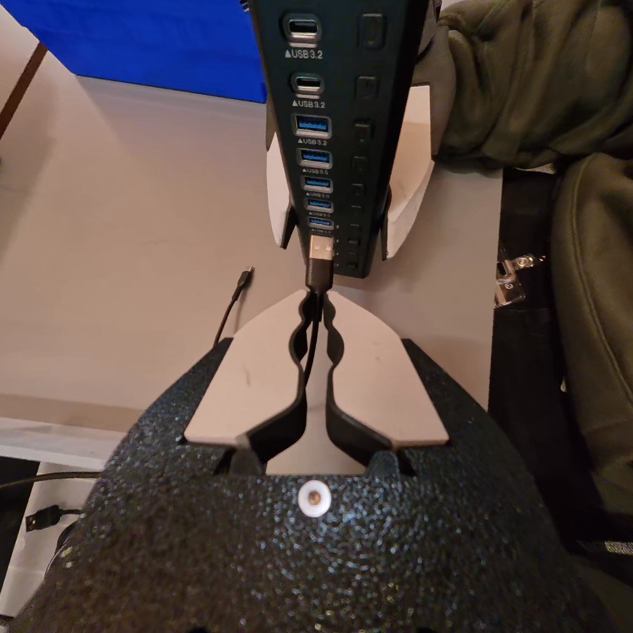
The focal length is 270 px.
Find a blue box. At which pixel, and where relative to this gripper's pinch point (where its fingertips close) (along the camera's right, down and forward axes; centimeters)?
(144, 44), offset (-17.6, -26.8, 12.9)

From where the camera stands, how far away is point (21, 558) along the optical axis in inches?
8.55

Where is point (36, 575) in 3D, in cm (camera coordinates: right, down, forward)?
(-22.5, 20.9, 21.4)

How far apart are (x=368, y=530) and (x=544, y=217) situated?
0.354 m

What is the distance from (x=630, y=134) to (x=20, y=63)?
2.291 ft

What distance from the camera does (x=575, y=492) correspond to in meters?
0.236

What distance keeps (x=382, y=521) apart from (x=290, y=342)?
5.7 centimetres

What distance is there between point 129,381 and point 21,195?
0.265 meters

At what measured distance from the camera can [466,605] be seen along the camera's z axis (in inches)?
1.49

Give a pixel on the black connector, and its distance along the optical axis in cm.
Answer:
(41,520), 21.5 cm

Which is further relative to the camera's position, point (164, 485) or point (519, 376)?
point (519, 376)

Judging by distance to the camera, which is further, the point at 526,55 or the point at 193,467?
the point at 526,55

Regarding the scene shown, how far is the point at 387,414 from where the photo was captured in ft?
0.224

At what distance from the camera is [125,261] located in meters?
0.276

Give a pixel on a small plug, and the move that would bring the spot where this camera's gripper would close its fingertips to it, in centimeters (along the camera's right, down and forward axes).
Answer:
(243, 276), offset (-6.9, -2.8, 11.2)

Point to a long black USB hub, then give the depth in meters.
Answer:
(329, 144), 0.107 meters

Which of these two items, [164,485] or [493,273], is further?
[493,273]

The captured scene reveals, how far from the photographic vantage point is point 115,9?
0.800ft

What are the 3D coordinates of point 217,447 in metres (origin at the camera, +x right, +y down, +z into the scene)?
(-0.023, 0.031, 0.062)

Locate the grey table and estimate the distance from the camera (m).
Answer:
[120,205], 0.292 m

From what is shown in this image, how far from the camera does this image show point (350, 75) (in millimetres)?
85

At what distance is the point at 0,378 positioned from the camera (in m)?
0.256
